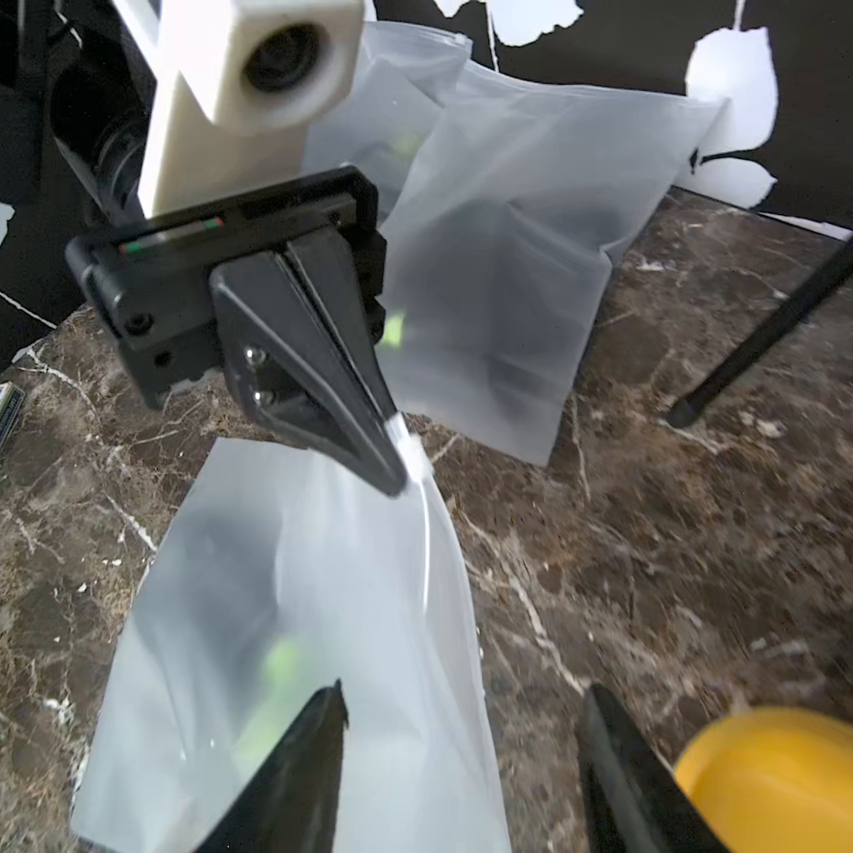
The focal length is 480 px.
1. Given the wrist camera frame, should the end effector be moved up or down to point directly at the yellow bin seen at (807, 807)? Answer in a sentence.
In my own camera frame, to point at the yellow bin I have to go down.
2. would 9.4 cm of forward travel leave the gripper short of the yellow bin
Nope
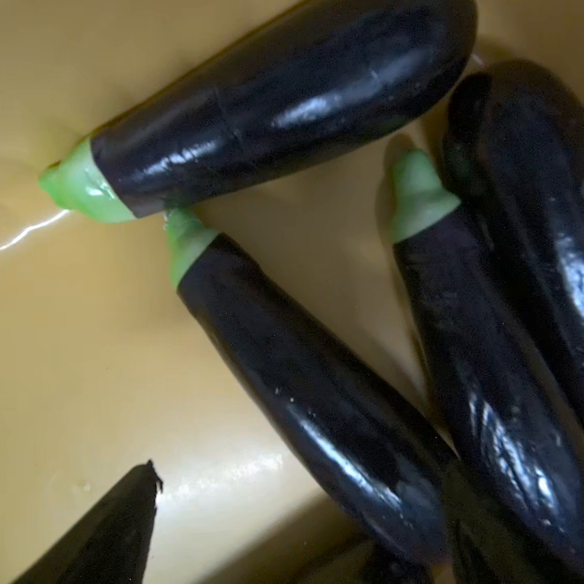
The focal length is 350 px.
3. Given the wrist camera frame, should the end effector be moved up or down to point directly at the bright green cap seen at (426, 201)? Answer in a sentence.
In my own camera frame, to point at the bright green cap seen at (426, 201) I have to go up.
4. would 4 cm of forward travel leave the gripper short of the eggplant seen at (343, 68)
Yep
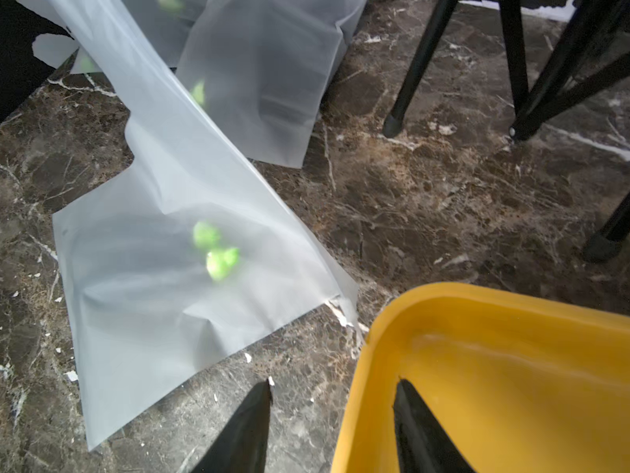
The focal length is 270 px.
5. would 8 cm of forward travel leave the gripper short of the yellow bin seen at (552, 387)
Nope
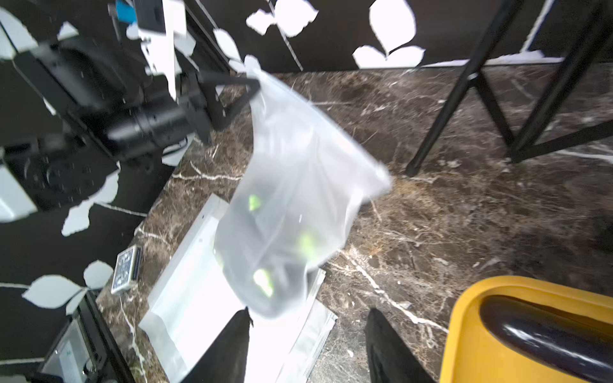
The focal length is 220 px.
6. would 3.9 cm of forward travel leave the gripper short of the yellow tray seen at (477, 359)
Yep
